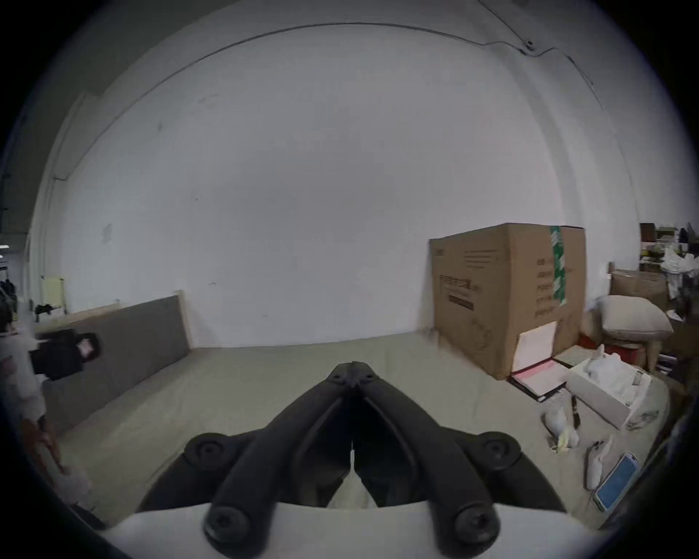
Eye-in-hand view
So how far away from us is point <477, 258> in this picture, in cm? About 64.1 cm
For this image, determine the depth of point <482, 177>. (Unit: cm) About 101.3 cm
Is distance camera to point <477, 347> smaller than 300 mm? No
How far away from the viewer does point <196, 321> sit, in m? About 1.063 m
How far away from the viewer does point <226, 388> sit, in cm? About 62.6 cm
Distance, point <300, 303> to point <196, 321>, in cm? About 72.7 cm
